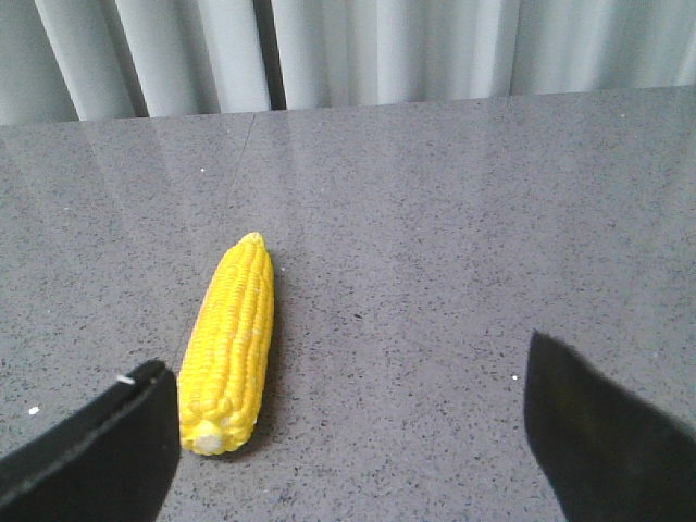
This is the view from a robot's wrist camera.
### What's the depth of the point at 355,220 in this frame in inches?
approximately 18.6 in

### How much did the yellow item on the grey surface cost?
Can't tell from the photo.

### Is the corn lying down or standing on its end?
The corn is lying down on its side.

### Less than 20 in from the camera: is that where the corn at 230,343 is?
yes

### The point at 509,206 or the point at 397,325, farther from camera?
the point at 509,206

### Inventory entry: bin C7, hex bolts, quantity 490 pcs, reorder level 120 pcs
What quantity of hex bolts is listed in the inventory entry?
490 pcs

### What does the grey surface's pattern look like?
It is finely speckled with small light and dark flecks.

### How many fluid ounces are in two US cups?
16 fluid ounces

